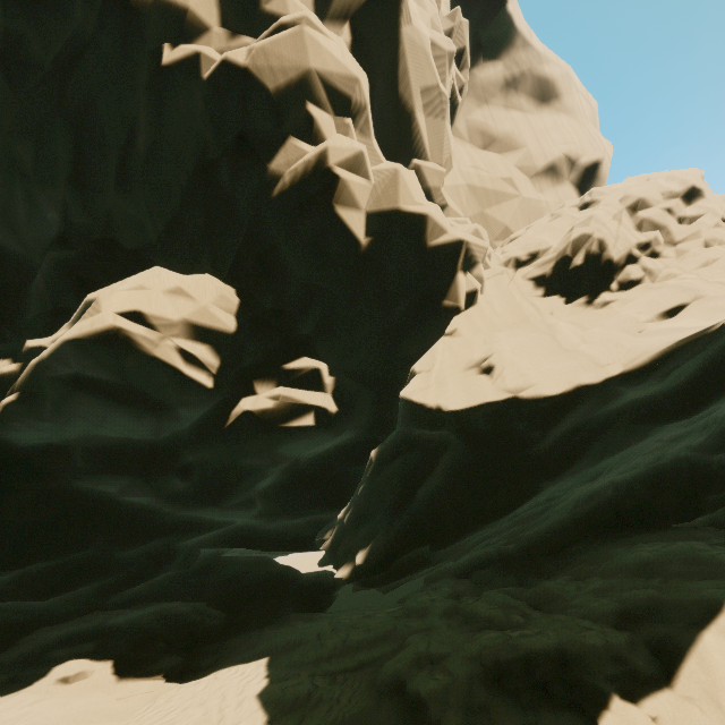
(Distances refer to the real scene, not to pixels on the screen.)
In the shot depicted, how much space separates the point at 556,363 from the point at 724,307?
3116mm

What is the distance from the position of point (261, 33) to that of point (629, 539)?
68.6 ft

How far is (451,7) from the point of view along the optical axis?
65.6 feet

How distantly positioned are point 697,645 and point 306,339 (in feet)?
37.7

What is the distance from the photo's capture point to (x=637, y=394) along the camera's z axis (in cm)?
708

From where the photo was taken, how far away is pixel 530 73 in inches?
890

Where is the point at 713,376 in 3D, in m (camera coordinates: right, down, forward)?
(6.77, 0.27, 7.00)

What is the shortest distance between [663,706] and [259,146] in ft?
51.8

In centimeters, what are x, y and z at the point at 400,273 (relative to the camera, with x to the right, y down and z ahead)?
(122, -286, 1164)

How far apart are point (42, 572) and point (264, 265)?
475 inches

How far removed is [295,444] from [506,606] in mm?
7833

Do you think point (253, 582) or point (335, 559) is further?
point (253, 582)

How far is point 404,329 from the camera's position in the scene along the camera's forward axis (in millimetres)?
12016

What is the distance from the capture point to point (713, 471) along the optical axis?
12531mm

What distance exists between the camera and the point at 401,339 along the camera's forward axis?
12.2m

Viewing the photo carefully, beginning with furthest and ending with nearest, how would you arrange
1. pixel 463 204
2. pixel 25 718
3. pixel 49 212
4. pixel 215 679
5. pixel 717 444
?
pixel 463 204 → pixel 49 212 → pixel 717 444 → pixel 215 679 → pixel 25 718

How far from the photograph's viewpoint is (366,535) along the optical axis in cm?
830

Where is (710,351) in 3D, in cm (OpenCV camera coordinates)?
(687, -21, 715)

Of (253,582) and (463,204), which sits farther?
(463,204)

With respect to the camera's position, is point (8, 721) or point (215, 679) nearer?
point (8, 721)

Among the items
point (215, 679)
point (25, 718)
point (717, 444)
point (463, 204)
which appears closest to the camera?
point (25, 718)

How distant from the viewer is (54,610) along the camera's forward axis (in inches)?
511

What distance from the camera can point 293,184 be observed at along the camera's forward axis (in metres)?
10.9
